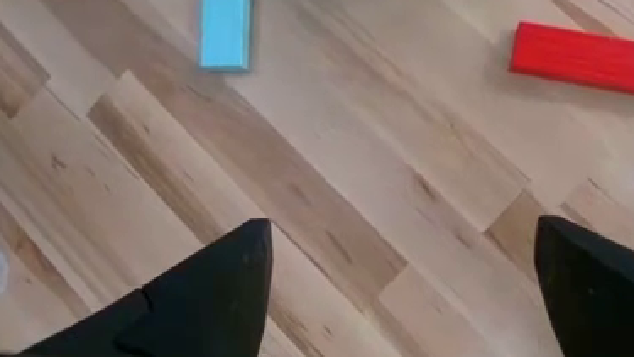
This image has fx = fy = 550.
> Find the distance between the red bar located at (590, 58) and the spot at (535, 214).
1) 0.064 metres
2) 0.098 metres
2)
> Find the distance between the red bar located at (590, 58) and the camera.
1) 0.167 metres
2) 0.307 metres
2)
> Please report the distance between the lens and the spot at (568, 173).
1) 0.643 metres
2) 0.322 metres
3) 0.162 metres
2)
> Which is farther from the spot the photo was taken from, the spot at (535, 214) or the spot at (212, 119)?
1) the spot at (535, 214)
2) the spot at (212, 119)
2)
> From where this photo was taken, how far away is the spot at (372, 225)?
1) 0.348 metres
2) 0.558 metres
1)
> Let me know the depth of the spot at (631, 214).
1) 1.070 metres
2) 1.977 metres
3) 0.579 metres
4) 0.313 metres
4)
> distance the spot at (631, 214) and the spot at (568, 173)
1) 0.019 metres
2) 0.028 metres
3) 0.043 metres
4) 0.013 metres
3)
